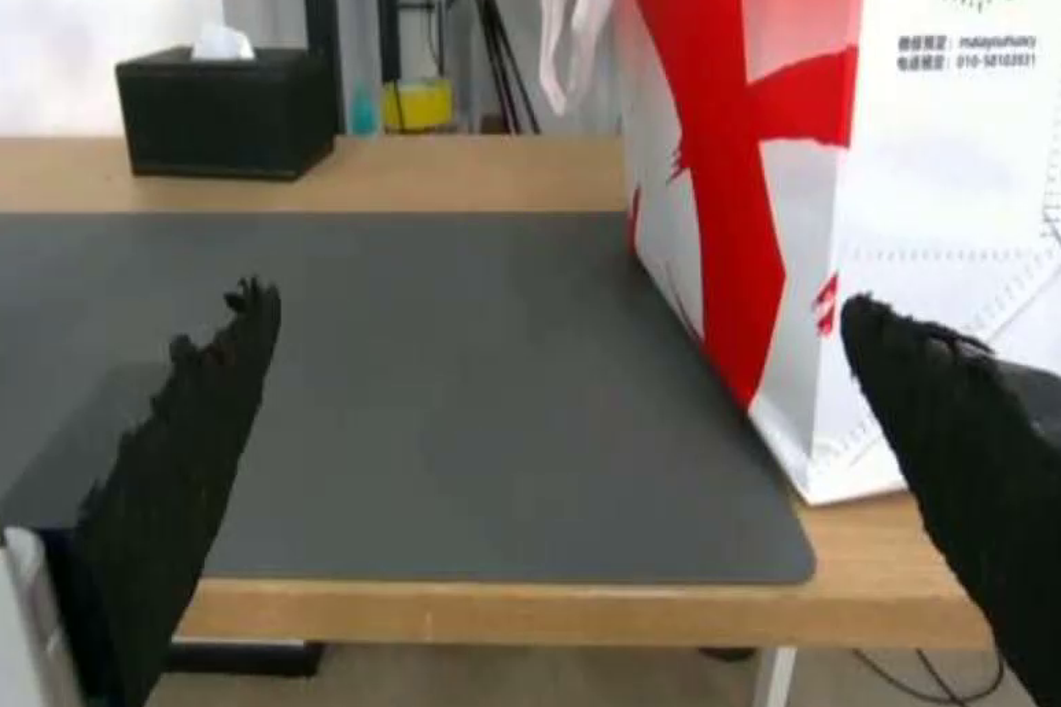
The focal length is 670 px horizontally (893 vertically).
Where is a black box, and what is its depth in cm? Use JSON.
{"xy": [255, 120], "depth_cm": 71.6}
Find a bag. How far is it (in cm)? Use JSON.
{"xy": [887, 19], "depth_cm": 26.7}
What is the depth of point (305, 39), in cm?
110.7
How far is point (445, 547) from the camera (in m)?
0.314
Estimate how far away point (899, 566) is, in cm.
30.2
